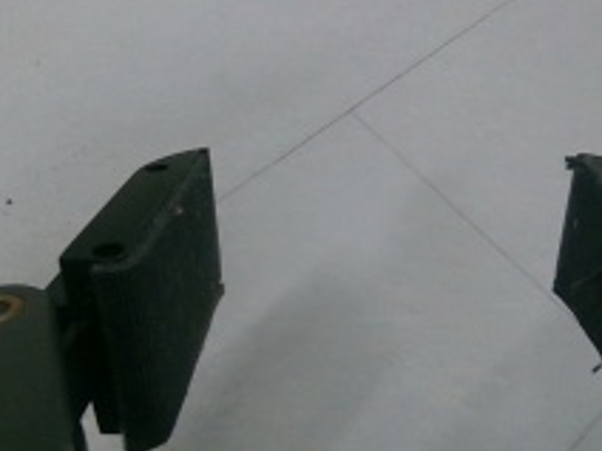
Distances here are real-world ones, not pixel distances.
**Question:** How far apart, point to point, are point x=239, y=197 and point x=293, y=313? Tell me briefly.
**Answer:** ~0.032 metres

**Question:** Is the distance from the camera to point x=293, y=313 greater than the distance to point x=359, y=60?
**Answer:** no

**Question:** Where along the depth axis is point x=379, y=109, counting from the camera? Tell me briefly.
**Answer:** About 0.160 metres from the camera.

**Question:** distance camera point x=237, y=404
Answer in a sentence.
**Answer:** Its depth is about 0.125 metres.

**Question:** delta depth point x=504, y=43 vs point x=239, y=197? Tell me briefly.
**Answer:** By about 0.023 metres.

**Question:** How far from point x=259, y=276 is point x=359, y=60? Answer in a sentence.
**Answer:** I'd say 0.068 metres.

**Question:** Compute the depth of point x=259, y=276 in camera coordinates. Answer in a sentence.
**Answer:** That's 0.139 metres.

